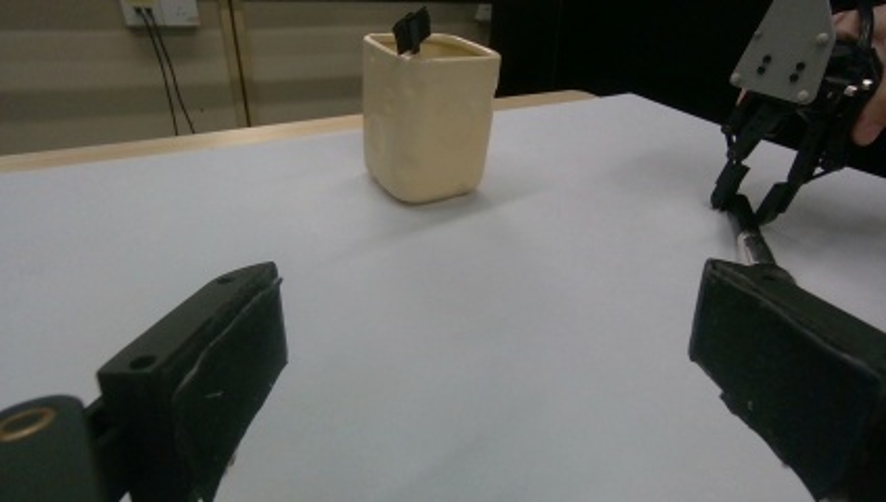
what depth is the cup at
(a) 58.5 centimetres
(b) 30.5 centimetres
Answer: b
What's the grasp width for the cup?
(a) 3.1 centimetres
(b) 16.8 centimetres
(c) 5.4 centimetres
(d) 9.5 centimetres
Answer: d
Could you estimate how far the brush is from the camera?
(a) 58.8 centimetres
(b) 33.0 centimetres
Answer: b
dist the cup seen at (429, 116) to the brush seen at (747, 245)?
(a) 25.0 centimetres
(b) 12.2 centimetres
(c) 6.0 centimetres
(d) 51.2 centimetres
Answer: a
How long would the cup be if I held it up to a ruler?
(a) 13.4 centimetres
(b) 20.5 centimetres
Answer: a
